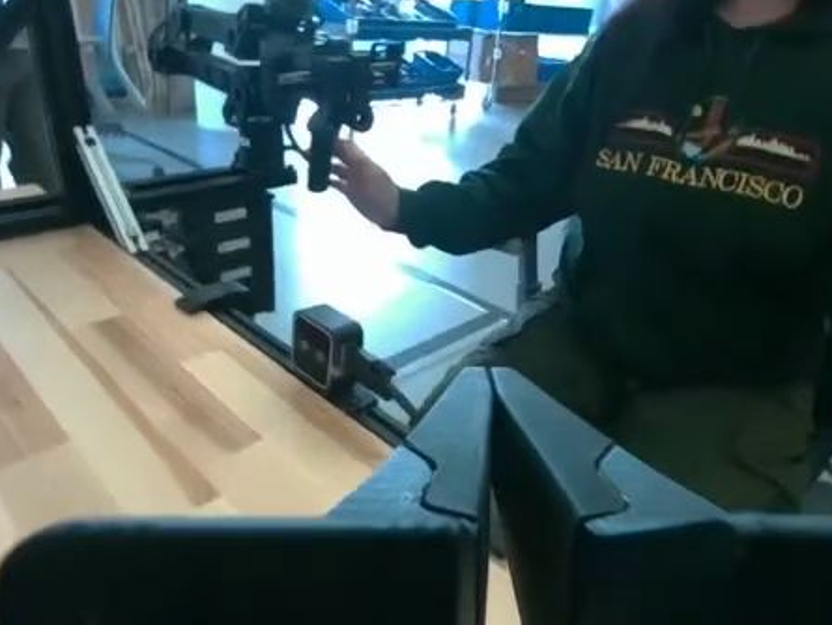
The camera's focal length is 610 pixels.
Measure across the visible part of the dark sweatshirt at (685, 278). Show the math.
Real span ≈ 37.0 cm
Opposite edges: (647, 85), (706, 383)
Span in pixels = √((706 - 647)² + (383 - 85)²) = 304 px
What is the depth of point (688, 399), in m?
0.749
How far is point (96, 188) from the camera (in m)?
0.652
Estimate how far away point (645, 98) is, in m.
0.726
